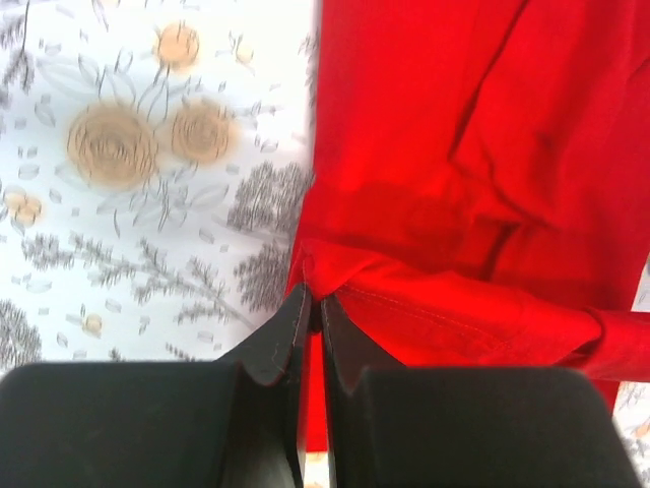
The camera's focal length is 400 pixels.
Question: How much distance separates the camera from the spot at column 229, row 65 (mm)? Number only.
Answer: 184

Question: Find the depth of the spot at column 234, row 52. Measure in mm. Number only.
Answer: 183

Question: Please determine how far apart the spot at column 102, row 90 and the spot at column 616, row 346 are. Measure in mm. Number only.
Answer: 265

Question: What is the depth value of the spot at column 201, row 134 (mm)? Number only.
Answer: 191

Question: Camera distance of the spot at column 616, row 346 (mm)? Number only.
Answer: 184

